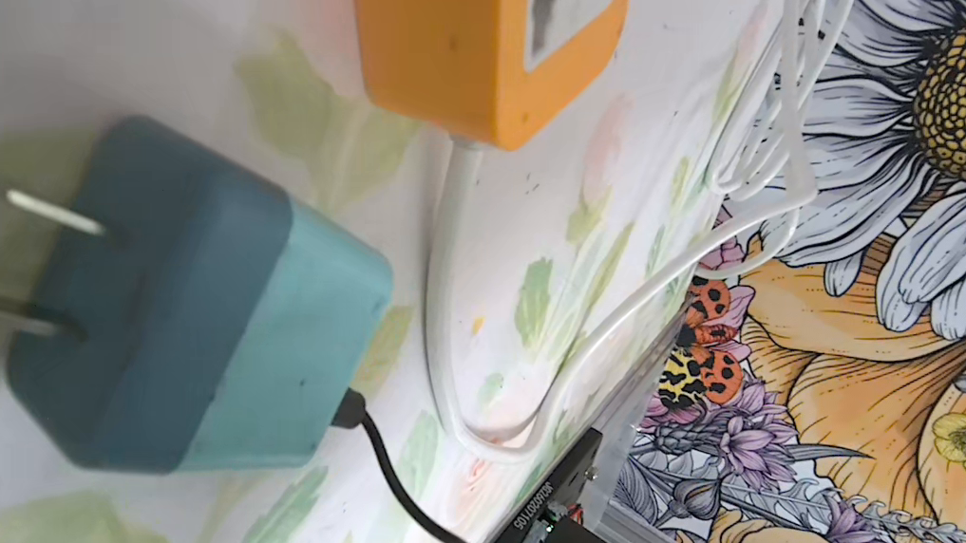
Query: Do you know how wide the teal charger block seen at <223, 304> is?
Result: 4.9 centimeters.
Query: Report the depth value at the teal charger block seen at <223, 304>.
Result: 8.6 centimeters.
